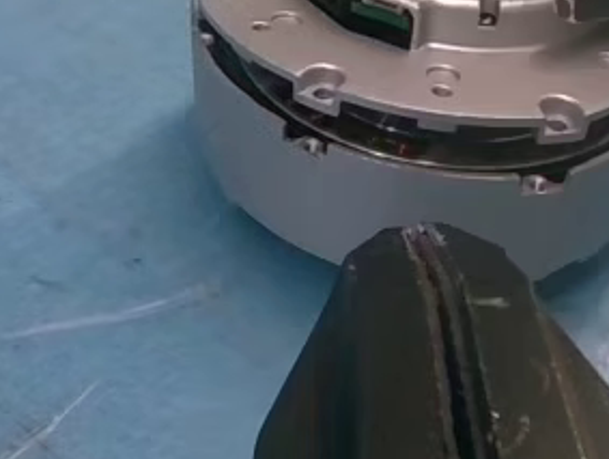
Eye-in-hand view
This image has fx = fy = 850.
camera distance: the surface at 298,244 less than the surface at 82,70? yep
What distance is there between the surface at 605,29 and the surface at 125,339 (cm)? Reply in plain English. The 3D distance between the surface at 605,29 and the surface at 125,339 comes to 9.5 cm.
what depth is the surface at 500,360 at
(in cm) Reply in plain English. The camera depth at the surface at 500,360 is 7.1 cm.
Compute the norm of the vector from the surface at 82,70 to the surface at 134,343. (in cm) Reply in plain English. The estimated distance from the surface at 134,343 to the surface at 82,70 is 8.2 cm.
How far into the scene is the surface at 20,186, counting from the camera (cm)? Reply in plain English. The camera sees the surface at 20,186 at a depth of 16.7 cm.
